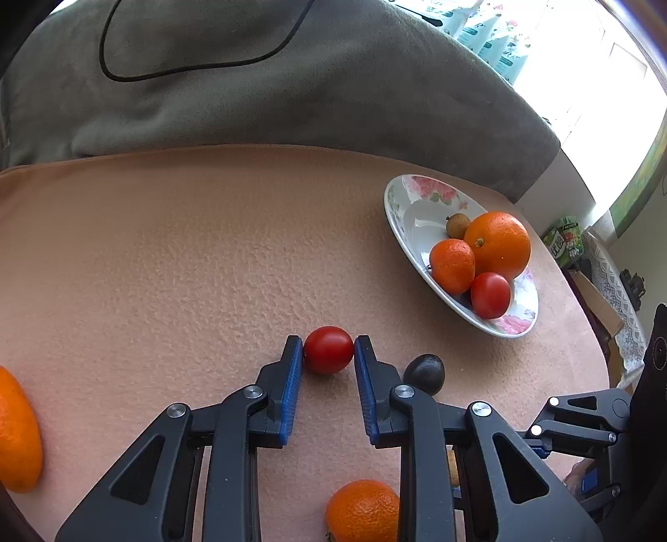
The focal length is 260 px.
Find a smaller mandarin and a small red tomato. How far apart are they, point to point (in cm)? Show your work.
Smaller mandarin: at (452, 267), depth ≈ 16.0 cm
Small red tomato: at (329, 349), depth ≈ 11.3 cm
Gap in the image plane ≈ 9.3 cm
Depth gap = 16.0 - 11.3 = 4.7 cm
Straight-line distance = sqrt(gap in the image plane^2 + depth gap^2) = sqrt(9.3^2 + 4.7^2) = 10.4 cm
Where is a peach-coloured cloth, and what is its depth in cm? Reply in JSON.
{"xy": [166, 259], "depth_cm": 13.4}
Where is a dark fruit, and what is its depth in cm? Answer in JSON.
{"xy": [425, 373], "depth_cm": 12.5}
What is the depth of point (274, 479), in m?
0.086
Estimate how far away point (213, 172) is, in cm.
18.8
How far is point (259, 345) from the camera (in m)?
0.124
